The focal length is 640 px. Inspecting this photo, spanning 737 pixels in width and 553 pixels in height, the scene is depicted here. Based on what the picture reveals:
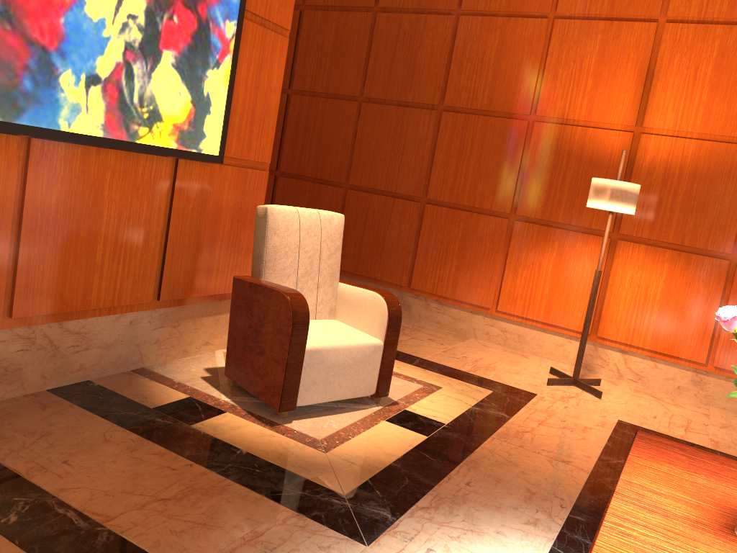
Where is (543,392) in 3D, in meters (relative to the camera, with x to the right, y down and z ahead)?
(1.14, 0.93, 4.18)

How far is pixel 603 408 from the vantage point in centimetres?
407

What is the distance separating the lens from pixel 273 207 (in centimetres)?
334

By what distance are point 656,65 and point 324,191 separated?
2.98 metres

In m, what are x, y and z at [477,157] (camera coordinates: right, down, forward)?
(0.91, -0.78, 5.31)

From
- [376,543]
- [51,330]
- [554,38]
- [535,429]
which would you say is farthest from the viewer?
[554,38]

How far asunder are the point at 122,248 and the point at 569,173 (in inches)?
133

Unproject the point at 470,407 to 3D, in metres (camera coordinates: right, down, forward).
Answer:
(0.58, 0.90, 3.66)

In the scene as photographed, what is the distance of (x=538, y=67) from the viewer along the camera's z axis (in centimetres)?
505

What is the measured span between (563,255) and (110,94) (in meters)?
3.53

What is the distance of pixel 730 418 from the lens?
4334mm

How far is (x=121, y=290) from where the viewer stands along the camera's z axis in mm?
3111

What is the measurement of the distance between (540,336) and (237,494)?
11.2ft

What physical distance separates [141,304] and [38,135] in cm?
106

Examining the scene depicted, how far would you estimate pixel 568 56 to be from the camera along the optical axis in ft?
16.2

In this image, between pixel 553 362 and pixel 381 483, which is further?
pixel 553 362

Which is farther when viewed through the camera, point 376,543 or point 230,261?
point 230,261

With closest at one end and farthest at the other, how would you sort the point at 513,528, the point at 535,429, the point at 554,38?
the point at 513,528
the point at 535,429
the point at 554,38

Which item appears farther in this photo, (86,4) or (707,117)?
(707,117)

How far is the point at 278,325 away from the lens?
3016 millimetres

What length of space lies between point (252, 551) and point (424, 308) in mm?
3766

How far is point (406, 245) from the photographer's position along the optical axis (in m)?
5.64

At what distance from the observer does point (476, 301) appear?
534 cm
